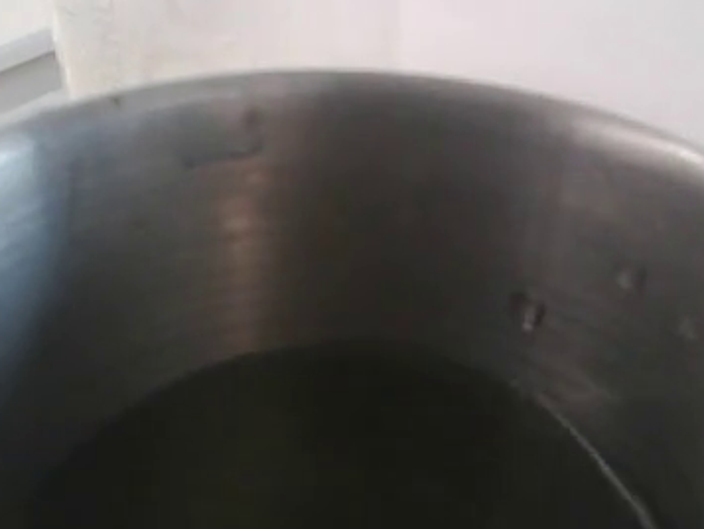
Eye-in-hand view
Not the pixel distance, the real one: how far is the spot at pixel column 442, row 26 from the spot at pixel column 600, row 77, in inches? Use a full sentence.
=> From the spot at pixel column 442, row 26 to the spot at pixel column 600, row 77 it is 3.1 inches.
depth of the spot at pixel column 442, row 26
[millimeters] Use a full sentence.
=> Looking through the camera, the spot at pixel column 442, row 26 is about 427 millimeters away.
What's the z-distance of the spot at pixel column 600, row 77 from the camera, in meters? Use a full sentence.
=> The estimated depth of the spot at pixel column 600, row 77 from the camera is 0.382 meters.
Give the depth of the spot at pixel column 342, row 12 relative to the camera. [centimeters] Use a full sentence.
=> The spot at pixel column 342, row 12 appears at a camera distance of 24.3 centimeters.
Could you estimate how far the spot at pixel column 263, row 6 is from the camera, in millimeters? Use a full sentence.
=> In camera coordinates, the spot at pixel column 263, row 6 has a depth of 228 millimeters.
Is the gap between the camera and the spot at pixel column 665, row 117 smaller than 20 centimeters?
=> no
